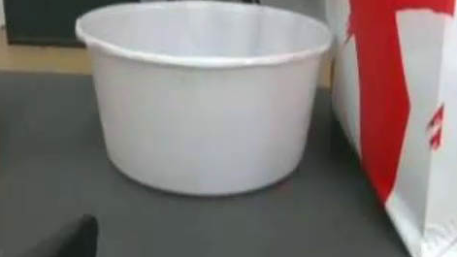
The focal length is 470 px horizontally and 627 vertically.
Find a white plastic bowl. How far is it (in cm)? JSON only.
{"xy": [206, 84], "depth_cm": 34.1}
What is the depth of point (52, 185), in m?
0.39
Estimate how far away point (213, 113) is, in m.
0.35
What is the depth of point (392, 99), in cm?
33.1
